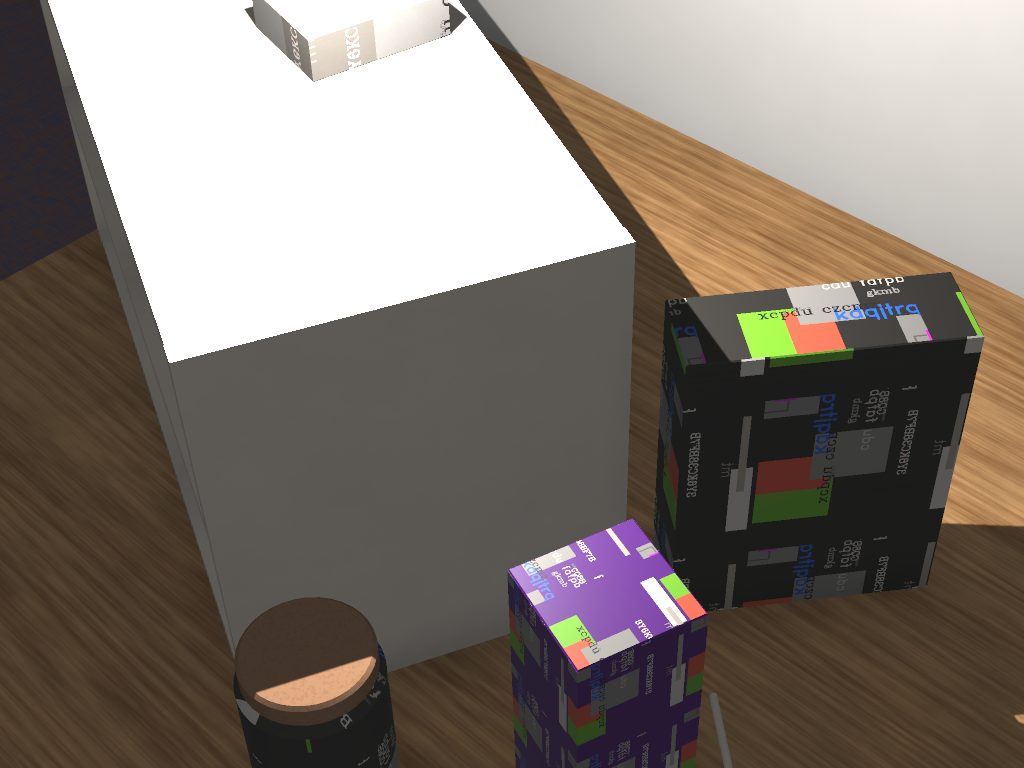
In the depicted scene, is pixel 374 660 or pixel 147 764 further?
pixel 147 764

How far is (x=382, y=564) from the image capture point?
889mm

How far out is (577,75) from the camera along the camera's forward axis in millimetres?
1425

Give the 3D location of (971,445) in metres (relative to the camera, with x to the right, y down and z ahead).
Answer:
(0.312, 0.042, 1.081)

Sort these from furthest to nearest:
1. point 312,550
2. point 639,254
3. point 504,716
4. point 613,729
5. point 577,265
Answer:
point 639,254 > point 504,716 > point 312,550 > point 577,265 > point 613,729

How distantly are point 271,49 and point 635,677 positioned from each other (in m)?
0.449

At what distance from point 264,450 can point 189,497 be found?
0.262 metres

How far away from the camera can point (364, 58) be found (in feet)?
3.056

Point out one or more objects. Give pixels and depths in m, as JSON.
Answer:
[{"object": "jar", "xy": [314, 689], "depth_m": 0.766}]

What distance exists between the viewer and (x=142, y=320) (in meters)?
0.974

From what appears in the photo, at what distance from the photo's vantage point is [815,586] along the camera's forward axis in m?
0.977

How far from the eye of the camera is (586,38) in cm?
139.1

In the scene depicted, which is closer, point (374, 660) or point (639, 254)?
point (374, 660)

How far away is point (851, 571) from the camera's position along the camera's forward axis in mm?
971

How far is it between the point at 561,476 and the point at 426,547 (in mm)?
86

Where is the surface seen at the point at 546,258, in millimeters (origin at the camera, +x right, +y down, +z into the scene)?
(17, -63, 795)

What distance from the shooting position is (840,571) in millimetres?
970

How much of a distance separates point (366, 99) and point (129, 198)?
15.0 cm
